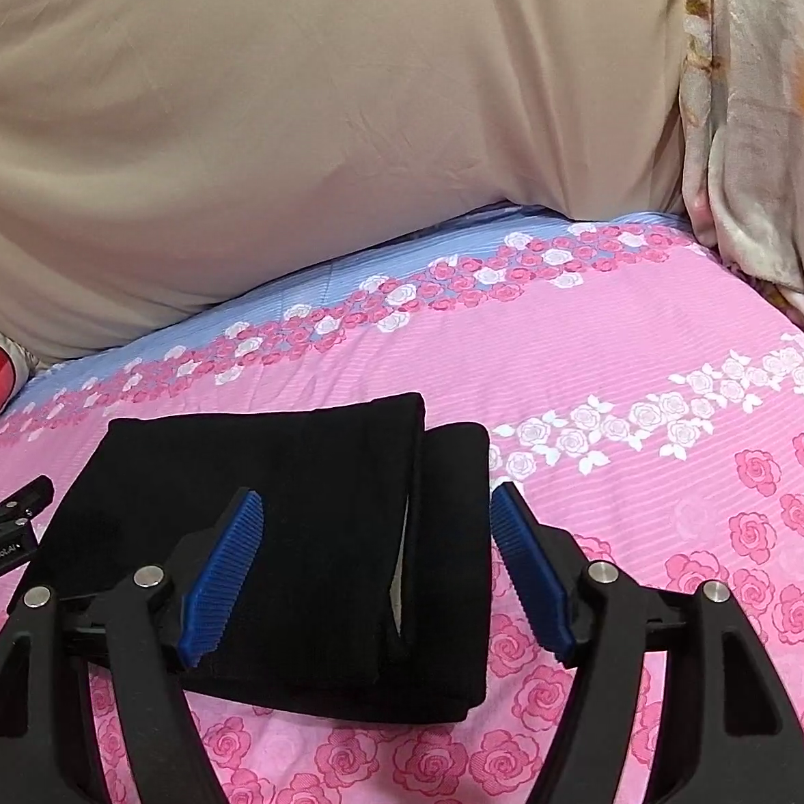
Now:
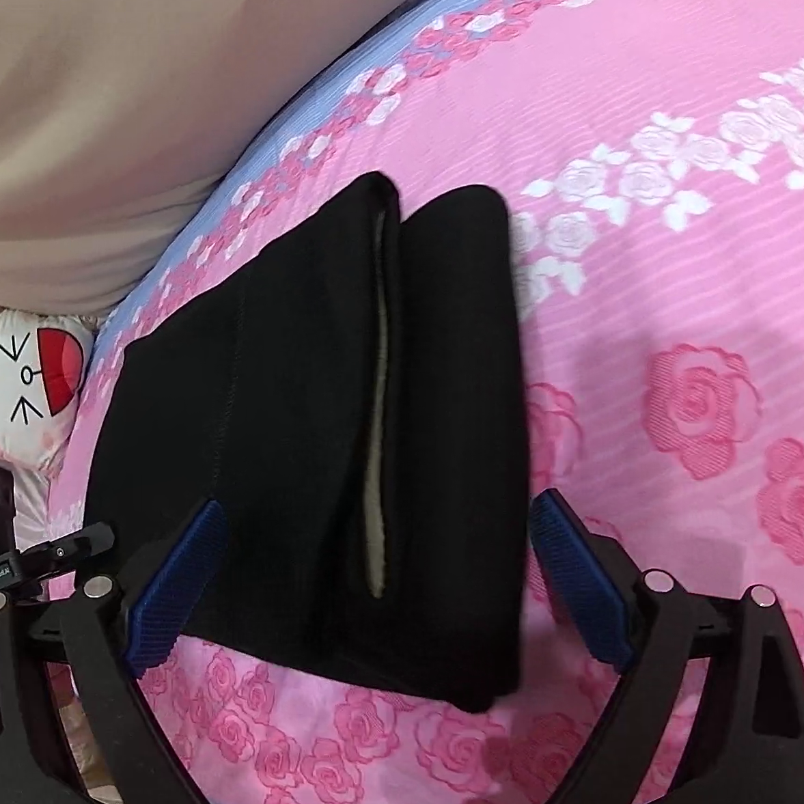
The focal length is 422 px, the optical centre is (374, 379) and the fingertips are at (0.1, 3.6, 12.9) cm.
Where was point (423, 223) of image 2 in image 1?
[439, 438]
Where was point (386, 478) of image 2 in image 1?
[407, 591]
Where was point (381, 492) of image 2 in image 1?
[402, 596]
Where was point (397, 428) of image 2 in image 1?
[415, 564]
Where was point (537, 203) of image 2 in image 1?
[503, 440]
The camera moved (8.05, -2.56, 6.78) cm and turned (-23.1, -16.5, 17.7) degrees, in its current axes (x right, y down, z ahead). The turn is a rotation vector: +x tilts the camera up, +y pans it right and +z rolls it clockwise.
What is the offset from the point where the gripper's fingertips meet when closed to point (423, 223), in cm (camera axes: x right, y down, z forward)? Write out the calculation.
Same point in image 1: (439, 438)
Lens distortion: small
With the camera's turn undone = (439, 438) rotated by (23.1, 16.5, -17.7) degrees = (567, 216)
Shift in x = 567 - 423 = 144 px
Pixels from centre = 567 - 374 = 193 px
Depth = (focal length * move right - pixels from centre * move ahead) / shift = (422 * 8.05 - 193 * 6.78) / 144 = (3397.1 - 1308.54) / 144 = 2088.56 / 144 = 14.5 cm
Right of the camera ≈ 1.8 cm
Down from the camera ≈ -5.7 cm
Offset = (right, down, depth) - fingertips = (1.8, -5.7, 14.5) - (0.1, 3.6, 12.9) = (1.7, -9.3, 1.6) cm
Between the fingers? no
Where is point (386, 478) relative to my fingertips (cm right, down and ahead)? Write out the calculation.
Same point in image 1: (407, 591)
Lens distortion: noticeable, but triangulation still works here
With the camera's turn undone = (407, 591) rotated by (23.1, 16.5, -17.7) degrees = (563, 378)
Shift in x = 563 - 386 = 177 px
Pixels from centre = 563 - 374 = 189 px
Depth = (focal length * move right - pixels from centre * move ahead) / shift = (422 * 8.05 - 189 * 6.78) / 177 = (3397.1 - 1281.42) / 177 = 2115.68 / 177 = 12.0 cm
Right of the camera = (x - centre x) * depth / focal length = (386 - 374) * 12.0 / 422 = 0.3 cm
Down from the camera = (y - centre y) * depth / focal length = (478 - 379) * 12.0 / 422 = 2.8 cm
Offset = (right, down, depth) - fingertips = (0.3, 2.8, 12.0) - (0.1, 3.6, 12.9) = (0.2, -0.8, -0.9) cm
Between the fingers? yes
